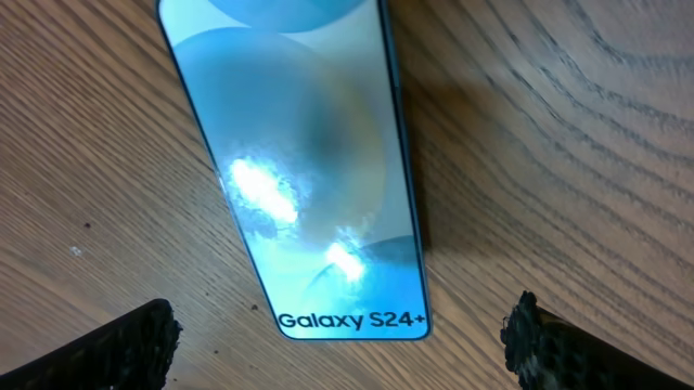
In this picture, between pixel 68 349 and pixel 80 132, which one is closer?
pixel 68 349

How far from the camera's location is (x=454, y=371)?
0.577 feet

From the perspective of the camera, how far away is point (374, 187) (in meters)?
0.128

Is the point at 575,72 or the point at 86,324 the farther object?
the point at 86,324

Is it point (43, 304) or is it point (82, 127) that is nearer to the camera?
point (82, 127)

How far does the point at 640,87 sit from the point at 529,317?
80 mm

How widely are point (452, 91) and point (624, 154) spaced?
61 millimetres

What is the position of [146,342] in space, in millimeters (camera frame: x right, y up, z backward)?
(-48, -35, -84)

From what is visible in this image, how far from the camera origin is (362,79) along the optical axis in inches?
4.41

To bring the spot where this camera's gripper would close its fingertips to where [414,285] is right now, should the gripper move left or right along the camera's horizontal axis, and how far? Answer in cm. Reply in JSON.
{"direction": "right", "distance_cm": 2.8}

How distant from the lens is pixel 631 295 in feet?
0.458

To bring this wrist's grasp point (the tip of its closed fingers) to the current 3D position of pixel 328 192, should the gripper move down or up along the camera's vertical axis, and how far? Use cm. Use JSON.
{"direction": "up", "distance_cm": 3.5}

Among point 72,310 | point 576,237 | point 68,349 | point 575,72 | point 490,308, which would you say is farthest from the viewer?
point 72,310

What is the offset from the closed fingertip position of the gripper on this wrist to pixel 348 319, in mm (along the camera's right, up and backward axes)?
(1, -23, -65)

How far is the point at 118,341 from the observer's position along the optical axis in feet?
0.242

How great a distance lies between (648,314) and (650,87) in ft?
0.309

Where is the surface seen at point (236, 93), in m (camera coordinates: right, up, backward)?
(-0.038, 0.035, -0.121)

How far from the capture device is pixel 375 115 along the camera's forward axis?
4.59 inches

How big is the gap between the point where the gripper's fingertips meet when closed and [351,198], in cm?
4.9

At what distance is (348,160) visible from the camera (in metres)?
0.125

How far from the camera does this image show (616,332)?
0.487ft

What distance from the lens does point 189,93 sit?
0.409 feet

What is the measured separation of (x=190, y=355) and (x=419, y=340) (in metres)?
0.139

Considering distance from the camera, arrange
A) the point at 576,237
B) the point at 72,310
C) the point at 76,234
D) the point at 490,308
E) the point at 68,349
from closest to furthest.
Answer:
the point at 68,349 → the point at 576,237 → the point at 490,308 → the point at 76,234 → the point at 72,310

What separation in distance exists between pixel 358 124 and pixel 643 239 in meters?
0.113

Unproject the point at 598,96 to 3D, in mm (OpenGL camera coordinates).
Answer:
(79, 31, -110)

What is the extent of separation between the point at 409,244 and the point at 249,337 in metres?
0.112
